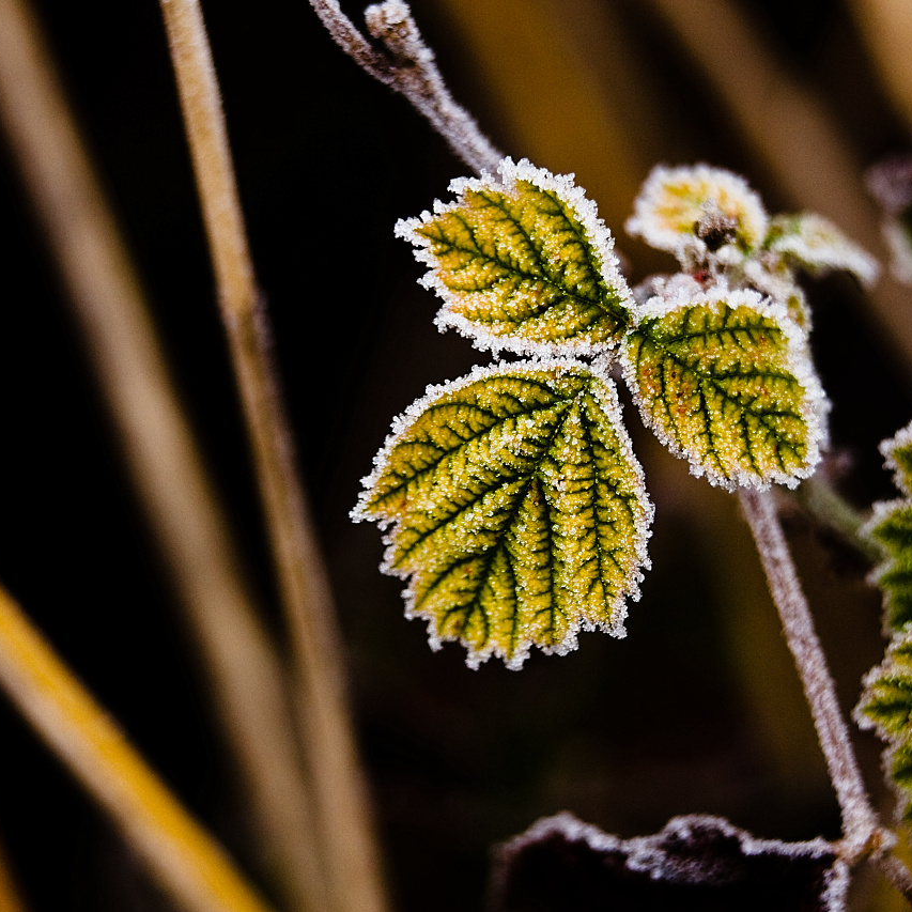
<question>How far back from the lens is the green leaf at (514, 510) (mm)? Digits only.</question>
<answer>123</answer>
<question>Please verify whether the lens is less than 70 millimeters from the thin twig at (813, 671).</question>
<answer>no</answer>
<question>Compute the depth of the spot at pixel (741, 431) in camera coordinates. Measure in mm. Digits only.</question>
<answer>120</answer>
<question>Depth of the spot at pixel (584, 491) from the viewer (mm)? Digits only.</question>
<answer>122</answer>
